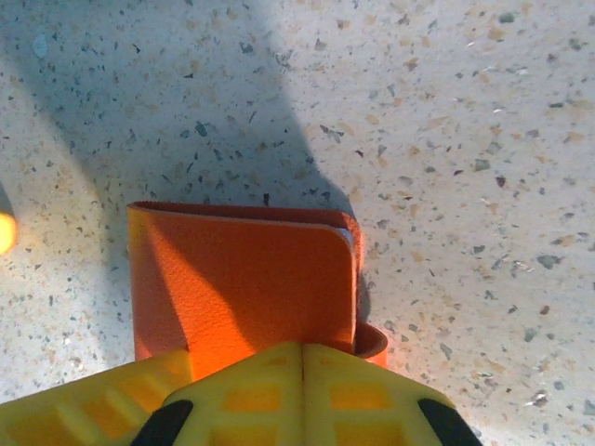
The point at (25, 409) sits 62 millimetres from the camera.
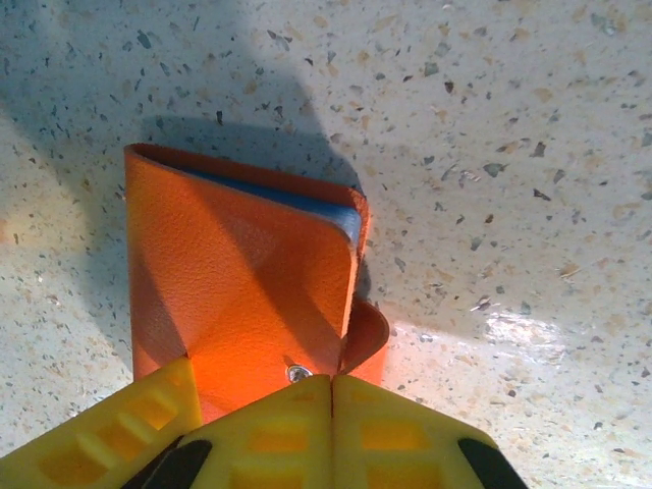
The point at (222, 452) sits 60 millimetres from the camera.
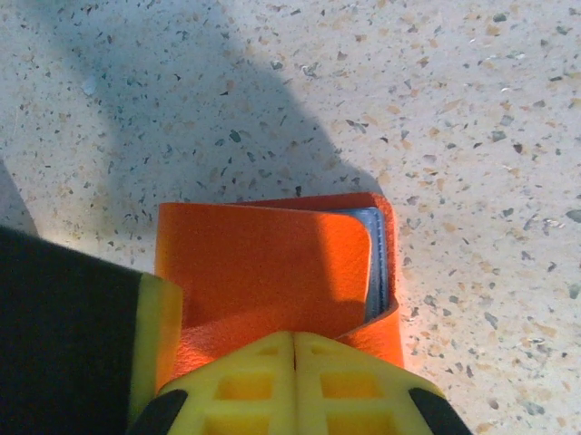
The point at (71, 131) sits 139 millimetres from the camera.
